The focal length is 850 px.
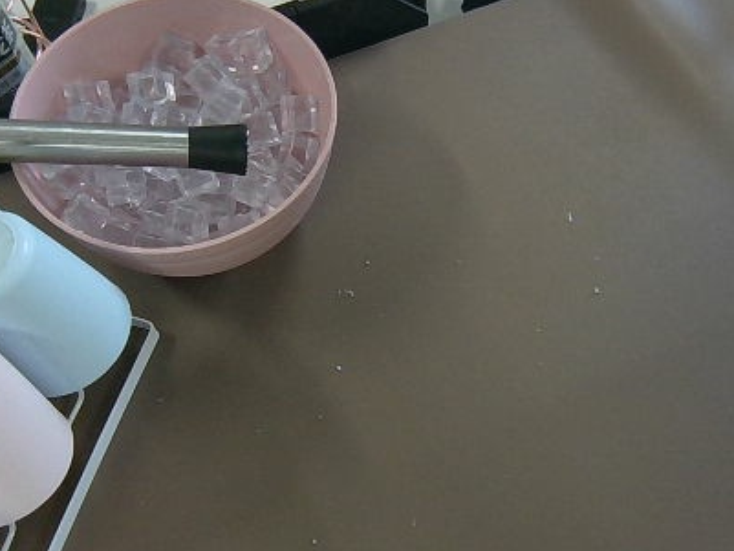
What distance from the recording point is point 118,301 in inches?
19.08

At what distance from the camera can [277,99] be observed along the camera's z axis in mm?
597

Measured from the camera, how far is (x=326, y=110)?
1.829 ft

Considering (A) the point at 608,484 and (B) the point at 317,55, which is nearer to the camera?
(A) the point at 608,484

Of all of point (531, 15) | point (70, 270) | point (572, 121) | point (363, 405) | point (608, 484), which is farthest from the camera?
point (531, 15)

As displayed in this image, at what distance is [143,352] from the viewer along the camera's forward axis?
578 mm

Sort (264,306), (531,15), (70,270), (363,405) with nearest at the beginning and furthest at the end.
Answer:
(70,270) < (363,405) < (264,306) < (531,15)

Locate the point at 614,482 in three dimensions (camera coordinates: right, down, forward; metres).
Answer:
(0.155, 0.130, 0.521)

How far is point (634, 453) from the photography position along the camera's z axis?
0.529 meters

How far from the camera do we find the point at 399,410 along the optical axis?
21.71 inches

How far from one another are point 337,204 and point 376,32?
0.167 m

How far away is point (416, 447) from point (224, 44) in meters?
0.306

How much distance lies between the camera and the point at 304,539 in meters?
0.515

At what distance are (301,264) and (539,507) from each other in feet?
0.768

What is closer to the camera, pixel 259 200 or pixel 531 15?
pixel 259 200

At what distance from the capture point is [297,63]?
0.590 meters

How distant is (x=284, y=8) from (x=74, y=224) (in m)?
0.254

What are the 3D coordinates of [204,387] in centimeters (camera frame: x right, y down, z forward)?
(-10.7, 7.4, 56.7)

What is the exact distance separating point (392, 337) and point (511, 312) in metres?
0.084

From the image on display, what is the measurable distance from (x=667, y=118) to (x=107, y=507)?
0.488 metres

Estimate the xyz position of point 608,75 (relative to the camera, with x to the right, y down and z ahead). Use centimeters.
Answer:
(19.1, -15.7, 67.2)

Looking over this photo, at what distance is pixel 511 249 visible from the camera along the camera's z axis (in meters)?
0.604

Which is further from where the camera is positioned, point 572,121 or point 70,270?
point 572,121
